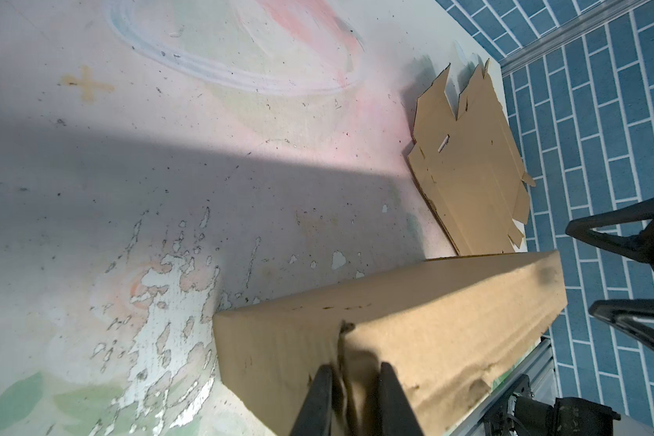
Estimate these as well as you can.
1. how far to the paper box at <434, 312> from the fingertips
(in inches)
Something like 1.9 inches.
